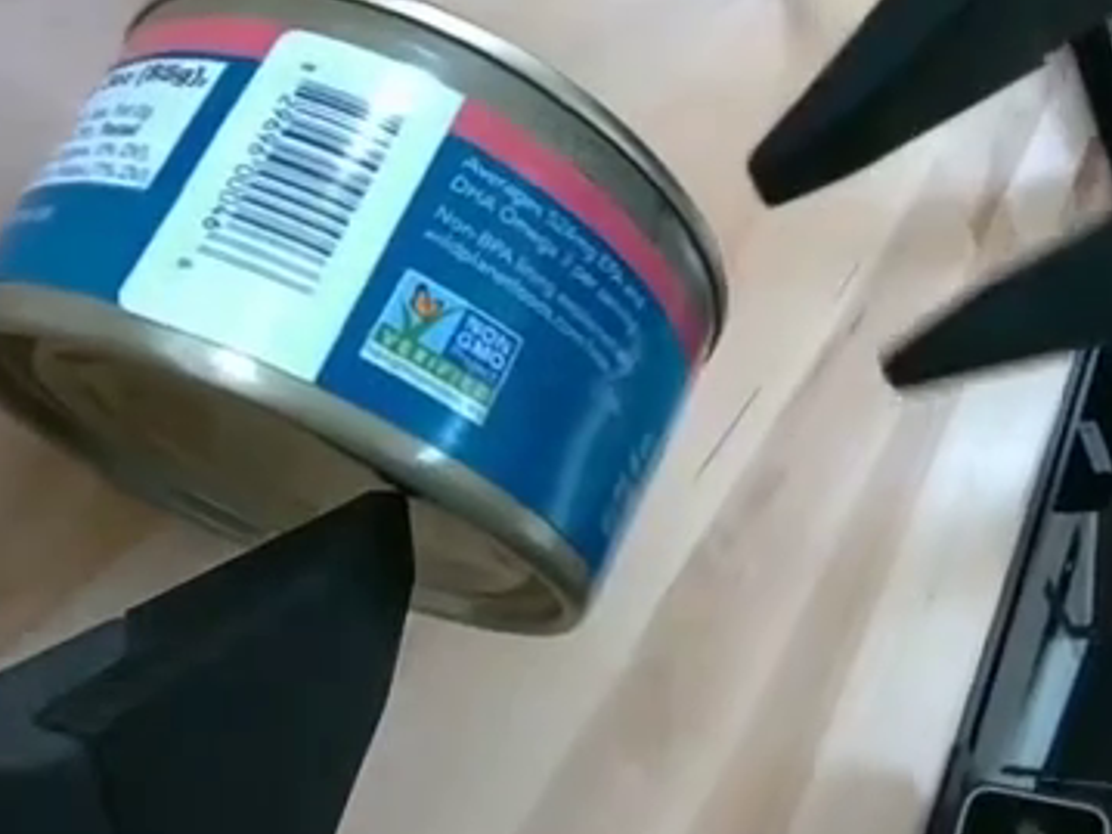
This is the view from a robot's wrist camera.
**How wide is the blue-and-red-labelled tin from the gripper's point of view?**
69 mm

